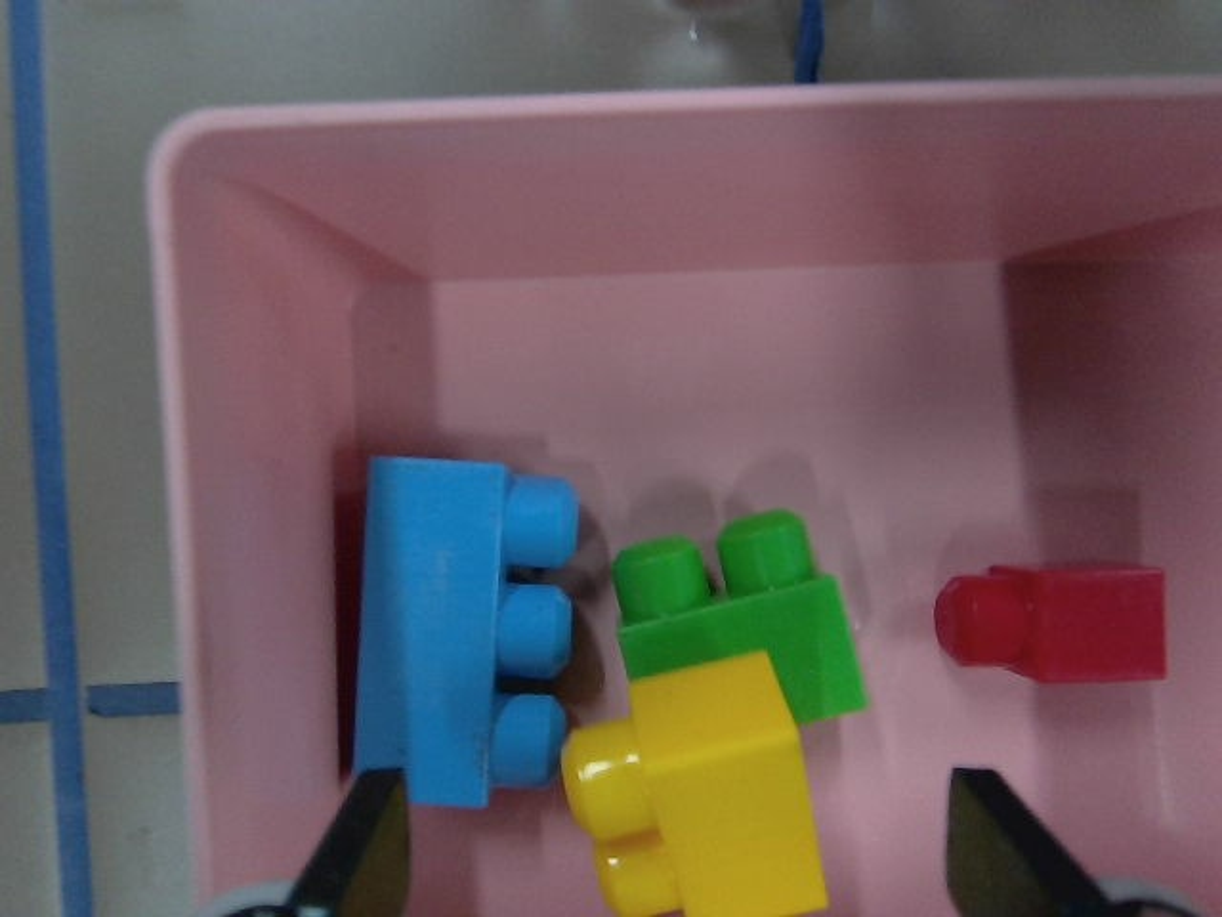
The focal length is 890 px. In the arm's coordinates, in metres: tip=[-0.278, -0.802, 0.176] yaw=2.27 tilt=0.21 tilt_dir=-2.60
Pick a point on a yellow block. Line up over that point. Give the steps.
Yellow block: pixel (690, 797)
Spot straight below the gripper: (657, 707)
Gap right in the image ≈ 0.007 m
Gap up in the image ≈ -0.021 m
Image right, in the arm's axes = (cos(yaw), sin(yaw)) = (cos(2.27), sin(2.27)) = (-0.644, 0.765)
Image up, in the arm's axes = (-sin(yaw), cos(yaw)) = (-0.765, -0.644)
Move = gap right · image right + gap up · image up = 0.007 · (-0.644, 0.765) + (-0.021) · (-0.765, -0.644) = (0.012, 0.019) m
Goal = tip + move = (-0.278, -0.802) + (0.012, 0.019) = (-0.266, -0.783) m
Distance to move = √(0.012² + 0.019²) = 0.022 m
Already lined up (within 0.02 m)? 0.022 ≥ 0.02, so no
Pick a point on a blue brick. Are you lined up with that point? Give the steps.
Blue brick: pixel (447, 625)
Spot straight below the gripper: (657, 707)
Gap right in the image ≈ -0.059 m
Gap up in the image ≈ 0.020 m
Image right, in the arm's axes = (cos(yaw), sin(yaw)) = (cos(2.27), sin(2.27)) = (-0.644, 0.765)
Image up, in the arm's axes = (-sin(yaw), cos(yaw)) = (-0.765, -0.644)
Move = gap right · image right + gap up · image up = -0.059 · (-0.644, 0.765) + 0.020 · (-0.765, -0.644) = (0.023, -0.058) m
Goal = tip + move = (-0.278, -0.802) + (0.023, -0.058) = (-0.255, -0.860) m
Distance to move = √(0.023² + (-0.058)²) = 0.062 m
Lined up (within 0.02 m)? 0.062 ≥ 0.02, so no
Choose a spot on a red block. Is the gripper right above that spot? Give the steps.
Red block: pixel (1045, 621)
Spot straight below the gripper: (657, 707)
Gap right in the image ≈ 0.116 m
Gap up in the image ≈ 0.017 m
Image right, in the arm's axes = (cos(yaw), sin(yaw)) = (cos(2.27), sin(2.27)) = (-0.644, 0.765)
Image up, in the arm's axes = (-sin(yaw), cos(yaw)) = (-0.765, -0.644)
Move = gap right · image right + gap up · image up = 0.116 · (-0.644, 0.765) + 0.017 · (-0.765, -0.644) = (-0.088, 0.078) m
Goal = tip + move = (-0.278, -0.802) + (-0.088, 0.078) = (-0.366, -0.724) m
Distance to move = √((-0.088)² + 0.078²) = 0.118 m
Lined up (within 0.02 m)? 0.118 ≥ 0.02, so no
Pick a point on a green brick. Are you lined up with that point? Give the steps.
Green brick: pixel (783, 610)
Spot straight below the gripper: (657, 707)
Gap right in the image ≈ 0.039 m
Gap up in the image ≈ 0.022 m
Image right, in the arm's axes = (cos(yaw), sin(yaw)) = (cos(2.27), sin(2.27)) = (-0.644, 0.765)
Image up, in the arm's axes = (-sin(yaw), cos(yaw)) = (-0.765, -0.644)
Move = gap right · image right + gap up · image up = 0.039 · (-0.644, 0.765) + 0.022 · (-0.765, -0.644) = (-0.042, 0.016) m
Goal = tip + move = (-0.278, -0.802) + (-0.042, 0.016) = (-0.320, -0.786) m
Distance to move = √((-0.042)² + 0.016²) = 0.045 m
Lined up (within 0.02 m)? 0.045 ≥ 0.02, so no
